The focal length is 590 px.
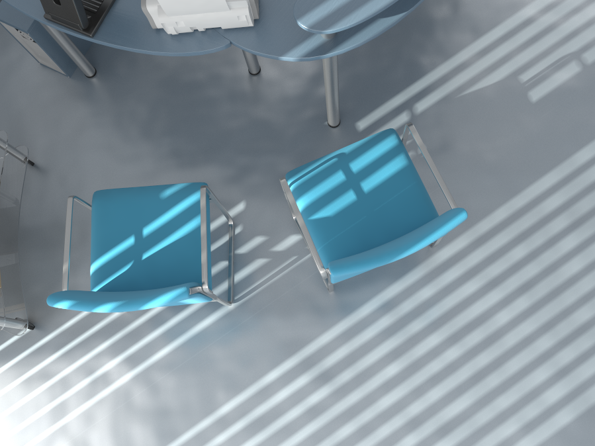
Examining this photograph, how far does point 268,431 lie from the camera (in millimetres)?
2468

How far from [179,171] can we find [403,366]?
1361 millimetres

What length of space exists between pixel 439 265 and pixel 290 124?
959 millimetres

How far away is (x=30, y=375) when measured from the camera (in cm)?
261

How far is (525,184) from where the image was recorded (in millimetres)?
2640

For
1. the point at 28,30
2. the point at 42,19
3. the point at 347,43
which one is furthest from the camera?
the point at 28,30

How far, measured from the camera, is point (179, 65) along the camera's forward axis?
294cm

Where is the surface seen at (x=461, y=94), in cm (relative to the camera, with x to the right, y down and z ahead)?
(77, -61, 277)

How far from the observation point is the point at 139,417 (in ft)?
8.29

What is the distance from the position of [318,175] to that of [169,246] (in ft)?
2.12

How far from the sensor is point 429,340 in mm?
2504

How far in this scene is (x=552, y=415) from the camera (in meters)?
2.39

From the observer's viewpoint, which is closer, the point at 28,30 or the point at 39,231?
the point at 28,30

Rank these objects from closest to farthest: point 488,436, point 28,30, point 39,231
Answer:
point 488,436
point 28,30
point 39,231

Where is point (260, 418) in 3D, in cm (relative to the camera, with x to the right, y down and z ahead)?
(-16, 83, 248)

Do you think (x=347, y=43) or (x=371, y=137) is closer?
(x=347, y=43)

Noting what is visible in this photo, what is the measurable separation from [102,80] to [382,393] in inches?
79.9

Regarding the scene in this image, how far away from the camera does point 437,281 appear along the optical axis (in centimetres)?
256

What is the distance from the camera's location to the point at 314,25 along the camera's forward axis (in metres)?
1.91

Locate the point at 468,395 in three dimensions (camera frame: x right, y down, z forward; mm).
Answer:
(706, 713, 2436)

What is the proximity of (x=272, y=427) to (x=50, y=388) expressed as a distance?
1.00 meters

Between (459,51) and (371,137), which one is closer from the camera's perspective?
(371,137)

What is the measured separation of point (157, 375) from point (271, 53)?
1.46 m
